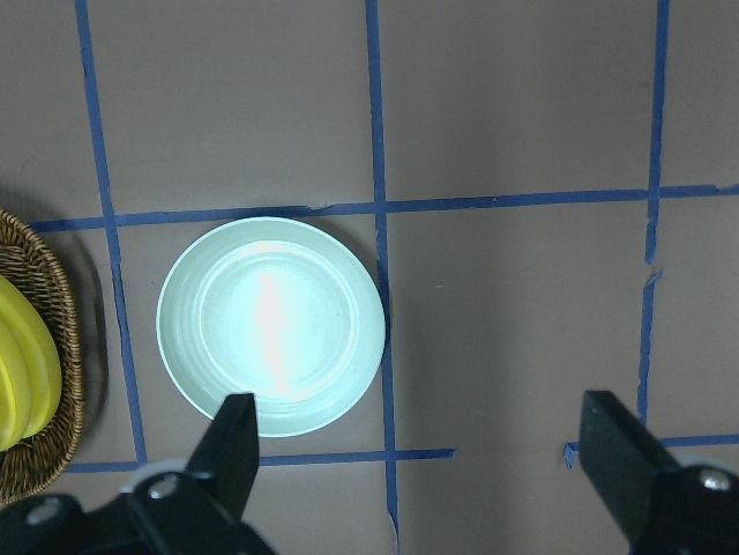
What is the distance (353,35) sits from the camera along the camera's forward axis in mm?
447

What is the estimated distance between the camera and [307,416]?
1.616ft

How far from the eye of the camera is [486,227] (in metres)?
0.477

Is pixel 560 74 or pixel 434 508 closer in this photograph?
pixel 560 74

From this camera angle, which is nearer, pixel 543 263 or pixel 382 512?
pixel 543 263

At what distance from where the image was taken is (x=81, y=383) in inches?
18.37

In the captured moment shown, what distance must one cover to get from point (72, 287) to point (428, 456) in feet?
1.196

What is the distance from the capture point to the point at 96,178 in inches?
18.43

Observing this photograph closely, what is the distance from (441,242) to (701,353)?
0.265 m

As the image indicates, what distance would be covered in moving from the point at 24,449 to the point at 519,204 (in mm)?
508

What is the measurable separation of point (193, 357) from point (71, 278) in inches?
5.17

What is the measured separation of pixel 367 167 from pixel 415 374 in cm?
19.3

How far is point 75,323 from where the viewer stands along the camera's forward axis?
17.99 inches

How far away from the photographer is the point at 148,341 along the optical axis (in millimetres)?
496

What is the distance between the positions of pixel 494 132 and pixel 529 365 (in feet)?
0.701

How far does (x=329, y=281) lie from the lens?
0.476m

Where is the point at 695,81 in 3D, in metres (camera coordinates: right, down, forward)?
(0.268, -0.164, 0.455)

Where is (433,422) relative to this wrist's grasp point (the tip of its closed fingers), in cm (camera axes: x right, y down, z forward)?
(4.0, 10.0, 35.3)

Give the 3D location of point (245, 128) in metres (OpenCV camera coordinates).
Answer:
(-0.114, -0.125, 0.461)

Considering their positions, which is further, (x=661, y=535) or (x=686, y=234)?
(x=686, y=234)

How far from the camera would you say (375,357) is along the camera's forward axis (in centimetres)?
48.0

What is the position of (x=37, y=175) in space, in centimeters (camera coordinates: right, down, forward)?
(-29.6, -8.7, 46.7)

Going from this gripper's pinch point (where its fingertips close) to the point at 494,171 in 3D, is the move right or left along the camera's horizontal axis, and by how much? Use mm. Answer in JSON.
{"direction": "right", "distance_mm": 89}

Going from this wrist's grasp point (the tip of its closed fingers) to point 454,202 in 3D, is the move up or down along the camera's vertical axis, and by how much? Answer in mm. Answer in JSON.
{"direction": "up", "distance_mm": 102}

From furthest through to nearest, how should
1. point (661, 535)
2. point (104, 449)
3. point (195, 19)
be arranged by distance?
point (104, 449), point (195, 19), point (661, 535)

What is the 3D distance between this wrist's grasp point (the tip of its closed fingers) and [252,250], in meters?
0.339

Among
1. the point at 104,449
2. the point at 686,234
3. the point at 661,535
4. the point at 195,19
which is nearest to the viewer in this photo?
the point at 661,535
